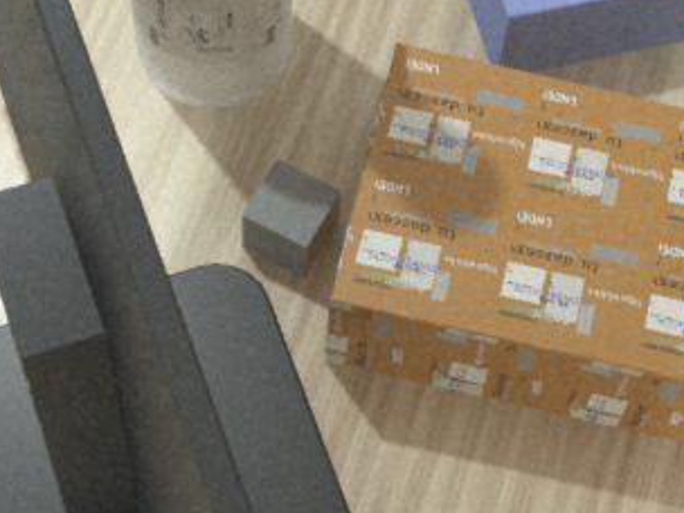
distance between point (10, 428) and the box near (583, 253) = 0.26 m.
camera depth of the box near (583, 253) = 0.81 m.
depth to point (277, 3) = 0.86 m.
point (84, 178) depth value = 0.46 m.
